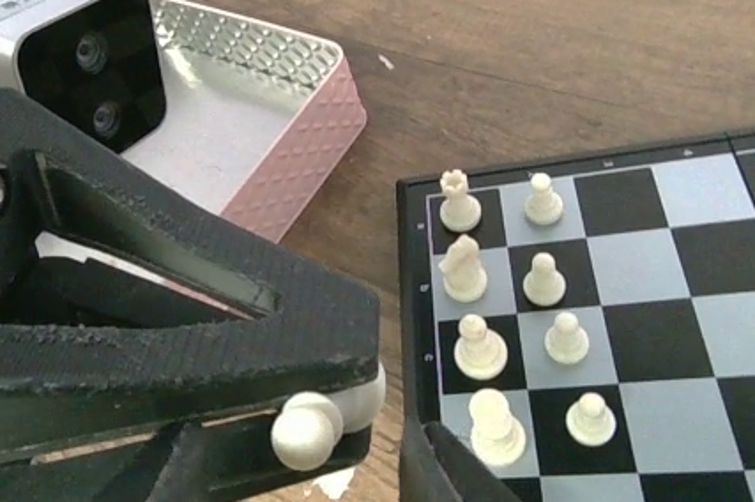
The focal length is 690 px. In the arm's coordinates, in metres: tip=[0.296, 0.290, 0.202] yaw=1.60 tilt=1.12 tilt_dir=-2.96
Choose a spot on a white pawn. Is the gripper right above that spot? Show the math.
White pawn: pixel (589, 419)
Going straight down, the gripper lands at: (301, 464)
Gap right in the picture ≈ 0.055 m
Gap up in the picture ≈ 0.056 m
Picture right, in the arm's axes = (cos(yaw), sin(yaw)) = (cos(1.60), sin(1.60)) = (-0.029, 1.000)
Picture up, in the arm's axes = (-sin(yaw), cos(yaw)) = (-1.000, -0.029)
Move = gap right * picture right + gap up * picture up = 0.055 * (-0.029, 1.000) + 0.056 * (-1.000, -0.029) = (-0.058, 0.053) m
New position = tip + move = (0.296, 0.290) + (-0.058, 0.053) = (0.238, 0.343) m
Length of the move = sqrt((-0.058)^2 + 0.053^2) = 0.079 m
Lined up (within 0.02 m)? 0.079 >= 0.02, so no
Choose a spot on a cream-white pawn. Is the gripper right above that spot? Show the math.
Cream-white pawn: pixel (480, 347)
Going straight down, the gripper lands at: (301, 464)
Gap right in the picture ≈ 0.024 m
Gap up in the picture ≈ 0.086 m
Picture right, in the arm's axes = (cos(yaw), sin(yaw)) = (cos(1.60), sin(1.60)) = (-0.029, 1.000)
Picture up, in the arm's axes = (-sin(yaw), cos(yaw)) = (-1.000, -0.029)
Move = gap right * picture right + gap up * picture up = 0.024 * (-0.029, 1.000) + 0.086 * (-1.000, -0.029) = (-0.087, 0.022) m
New position = tip + move = (0.296, 0.290) + (-0.087, 0.022) = (0.209, 0.312) m
Length of the move = sqrt((-0.087)^2 + 0.022^2) = 0.090 m
Lined up (within 0.02 m)? 0.090 >= 0.02, so no
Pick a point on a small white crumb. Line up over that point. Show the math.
Small white crumb: pixel (335, 494)
Going straight down, the gripper lands at: (301, 464)
Gap right in the picture ≈ -0.043 m (as if seen from straight overhead; perspective puts the point's pixel right of the landing spot)
Gap up in the picture ≈ 0.049 m (as if seen from straight overhead; perspective puts the point's pixel below the landing spot)
Picture right, in the arm's axes = (cos(yaw), sin(yaw)) = (cos(1.60), sin(1.60)) = (-0.029, 1.000)
Picture up, in the arm's axes = (-sin(yaw), cos(yaw)) = (-1.000, -0.029)
Move = gap right * picture right + gap up * picture up = -0.043 * (-0.029, 1.000) + 0.049 * (-1.000, -0.029) = (-0.048, -0.044) m
New position = tip + move = (0.296, 0.290) + (-0.048, -0.044) = (0.248, 0.246) m
Length of the move = sqrt((-0.048)^2 + (-0.044)^2) = 0.065 m
Lined up before moving (within 0.02 m)? 0.065 >= 0.02, so no
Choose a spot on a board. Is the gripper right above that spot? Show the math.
Board: pixel (708, 251)
Going straight down, the gripper lands at: (301, 464)
Gap right in the picture ≈ 0.115 m
Gap up in the picture ≈ 0.123 m
Picture right, in the arm's axes = (cos(yaw), sin(yaw)) = (cos(1.60), sin(1.60)) = (-0.029, 1.000)
Picture up, in the arm's axes = (-sin(yaw), cos(yaw)) = (-1.000, -0.029)
Move = gap right * picture right + gap up * picture up = 0.115 * (-0.029, 1.000) + 0.123 * (-1.000, -0.029) = (-0.126, 0.111) m
New position = tip + move = (0.296, 0.290) + (-0.126, 0.111) = (0.170, 0.401) m
Length of the move = sqrt((-0.126)^2 + 0.111^2) = 0.168 m
Lined up (within 0.02 m)? 0.168 >= 0.02, so no
